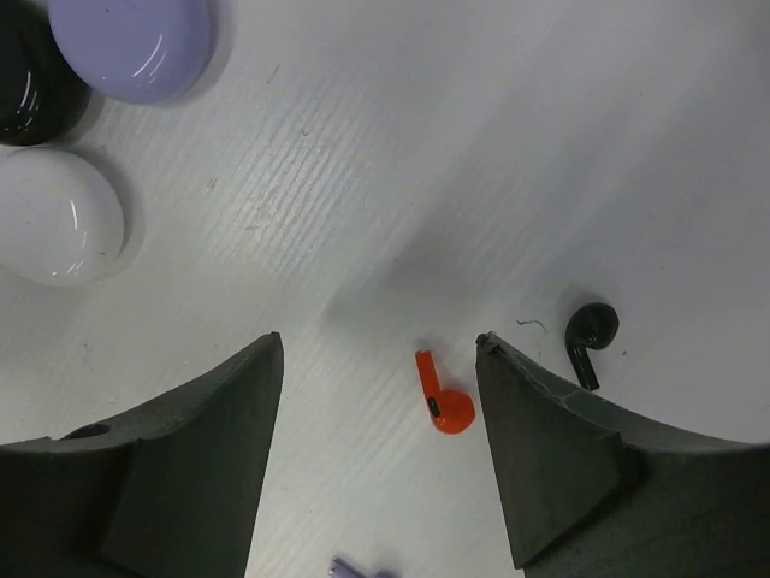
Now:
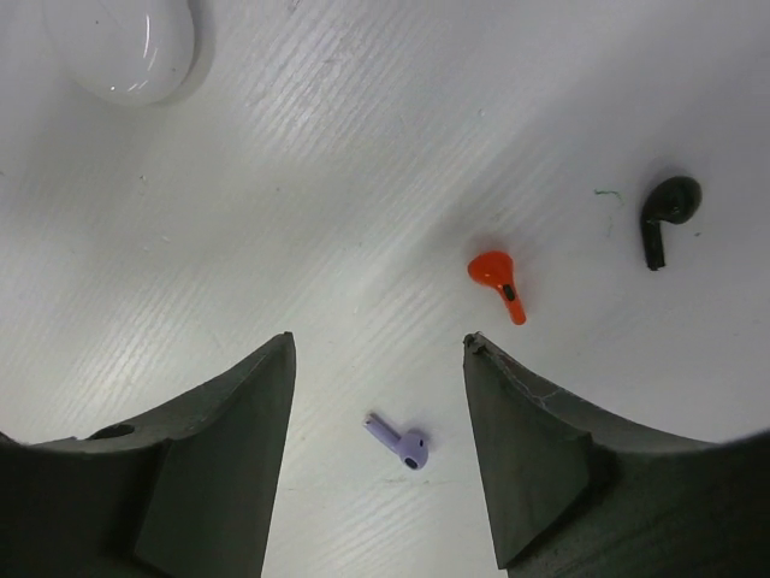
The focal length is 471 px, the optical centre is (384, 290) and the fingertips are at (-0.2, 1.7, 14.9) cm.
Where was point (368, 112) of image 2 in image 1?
[292, 269]
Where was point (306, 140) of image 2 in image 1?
[237, 297]
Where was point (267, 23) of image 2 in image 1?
[190, 201]
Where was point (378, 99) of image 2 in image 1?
[299, 257]
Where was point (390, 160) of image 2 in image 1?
[318, 309]
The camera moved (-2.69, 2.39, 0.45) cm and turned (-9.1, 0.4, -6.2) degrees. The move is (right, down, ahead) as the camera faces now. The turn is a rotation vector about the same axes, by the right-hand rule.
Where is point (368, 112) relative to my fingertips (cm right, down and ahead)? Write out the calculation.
Same point in image 1: (292, 269)
Lens distortion: small
With the camera's turn undone = (292, 269) rotated by (9.1, -0.4, 6.2) degrees = (294, 183)
Parallax in x = 294 − 368 = -74 px
Pixels from centre = 294 − 384 = -90 px
Depth = (focal length × move right − pixels from centre × move ahead) / parallax = (471 × (-2.69) − (-90) × 0.45) / (-74) = (-1266.99 − (-40.5)) / (-74) = -1226.49 / (-74) = 16.6 cm
Right of the camera = (x − centre x) × depth / focal length = (368 − 384) × 16.6 / 471 = -0.6 cm
Down from the camera = (y − centre y) × depth / focal length = (112 − 290) × 16.6 / 471 = -6.3 cm
From the fingertips = (right, down, depth) − fingertips = (-0.6, -6.3, 16.6) − (-0.2, 1.7, 14.9) = (-0.4, -8.0, 1.7) cm
Would the fingertips close on that exact spot? no
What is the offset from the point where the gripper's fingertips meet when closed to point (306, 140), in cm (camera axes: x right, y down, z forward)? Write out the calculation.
Same point in image 1: (237, 297)
Lens distortion: small
With the camera's turn undone = (237, 297) rotated by (9.1, -0.4, 6.2) degrees = (236, 205)
Parallax in x = 236 − 306 = -70 px
Pixels from centre = 236 − 384 = -148 px
Depth = (focal length × move right − pixels from centre × move ahead) / parallax = (471 × (-2.69) − (-148) × 0.45) / (-70) = (-1266.99 − (-66.6)) / (-70) = -1200.39 / (-70) = 17.1 cm
Right of the camera = (x − centre x) × depth / focal length = (306 − 384) × 17.1 / 471 = -2.8 cm
Down from the camera = (y − centre y) × depth / focal length = (140 − 290) × 17.1 / 471 = -5.4 cm
From the fingertips = (right, down, depth) − fingertips = (-2.8, -5.4, 17.1) − (-0.2, 1.7, 14.9) = (-2.6, -7.1, 2.2) cm
Would the fingertips close on that exact spot? no
